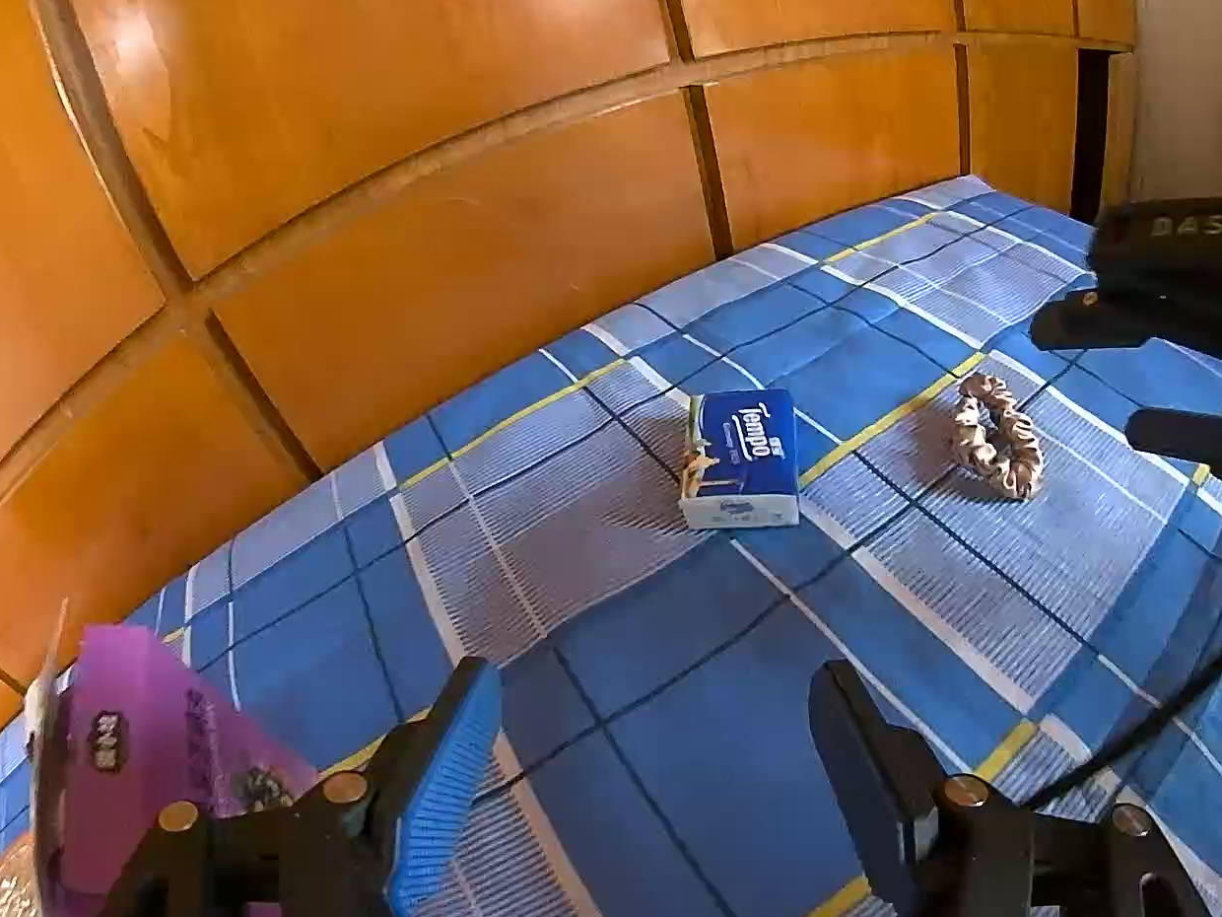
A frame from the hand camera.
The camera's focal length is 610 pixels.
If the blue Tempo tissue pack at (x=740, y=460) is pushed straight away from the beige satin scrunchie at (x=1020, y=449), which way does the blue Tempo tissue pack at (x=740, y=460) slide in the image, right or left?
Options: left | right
left
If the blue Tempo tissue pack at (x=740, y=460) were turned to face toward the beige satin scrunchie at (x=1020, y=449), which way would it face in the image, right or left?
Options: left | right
right
